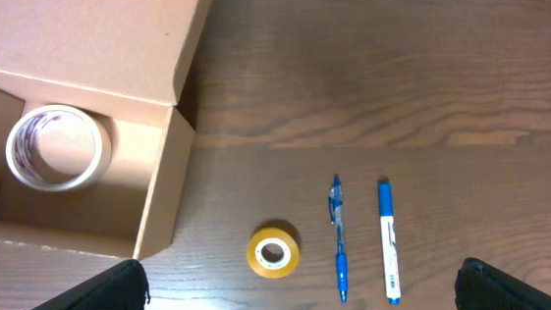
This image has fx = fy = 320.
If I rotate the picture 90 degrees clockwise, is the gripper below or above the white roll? below
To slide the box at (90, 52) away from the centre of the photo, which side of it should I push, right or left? right
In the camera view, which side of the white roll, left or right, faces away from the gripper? left
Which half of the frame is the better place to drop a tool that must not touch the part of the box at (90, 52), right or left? right
